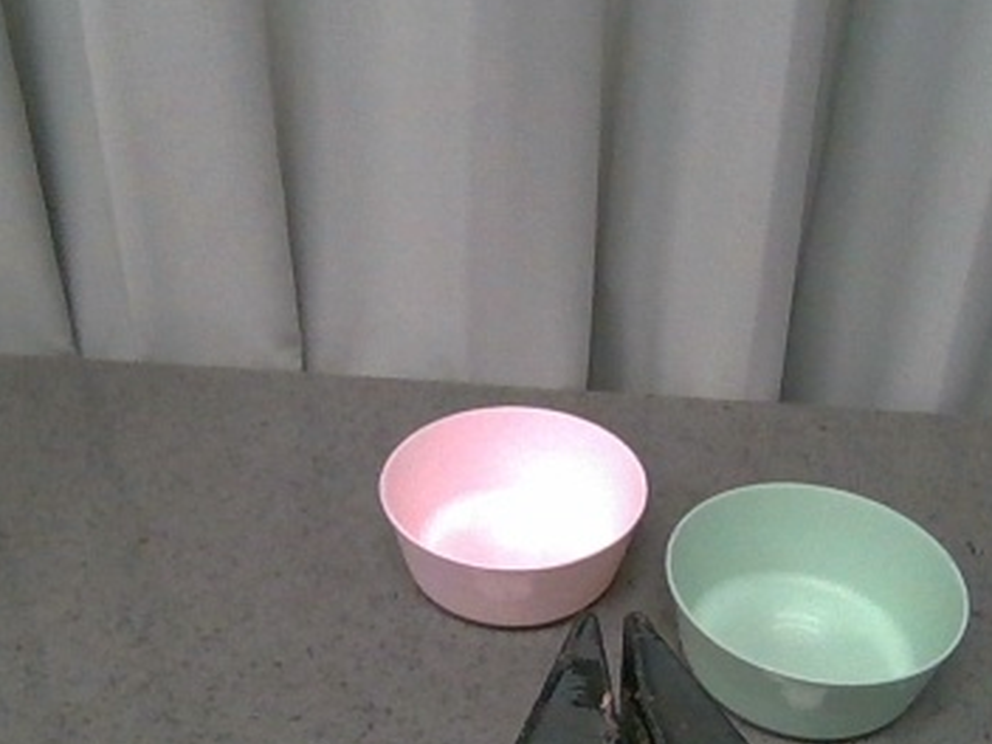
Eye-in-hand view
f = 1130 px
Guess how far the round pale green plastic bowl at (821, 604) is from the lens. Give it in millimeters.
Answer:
About 495mm.
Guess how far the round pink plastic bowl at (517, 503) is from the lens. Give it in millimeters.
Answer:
About 558mm.
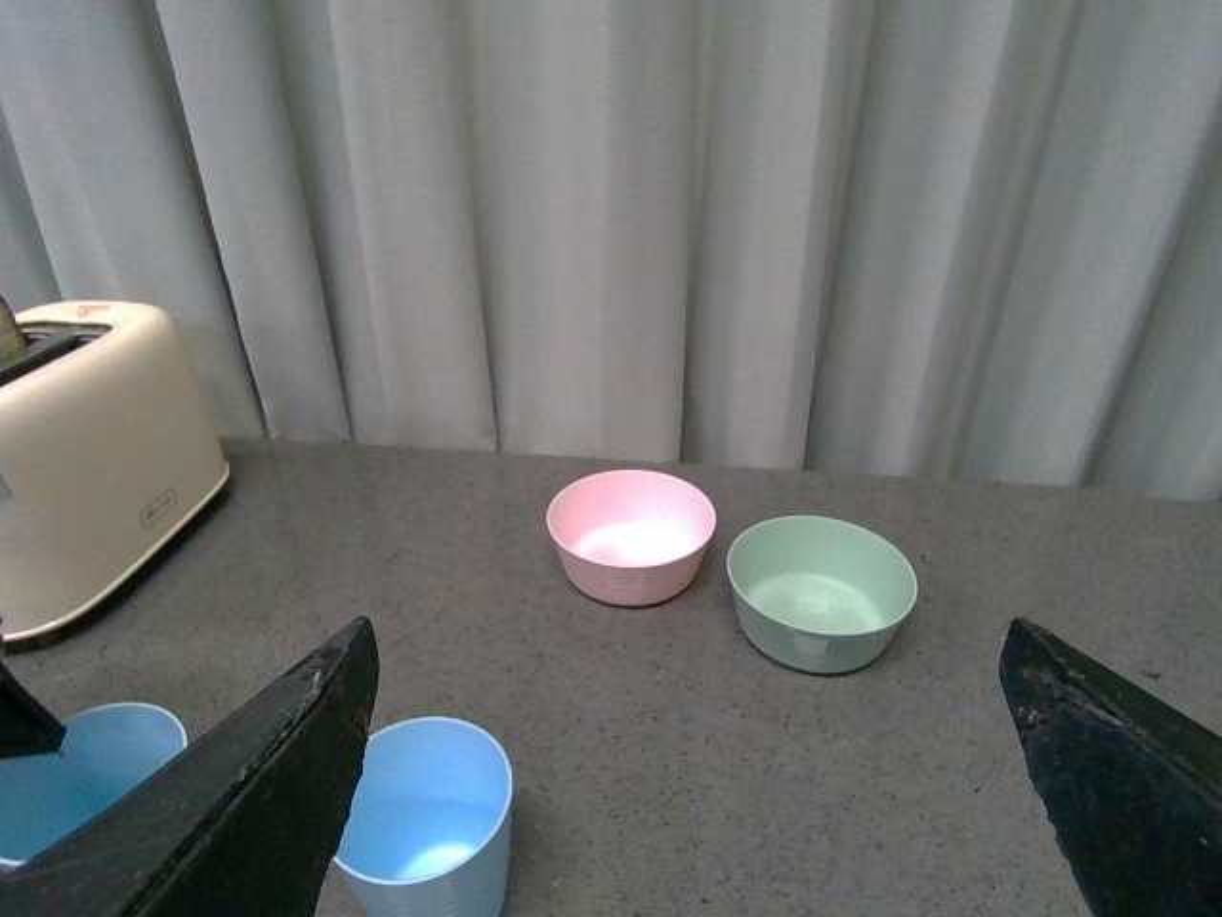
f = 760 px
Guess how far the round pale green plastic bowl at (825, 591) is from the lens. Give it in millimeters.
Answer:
About 527mm.
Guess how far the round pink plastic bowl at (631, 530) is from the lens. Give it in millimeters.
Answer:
About 592mm.
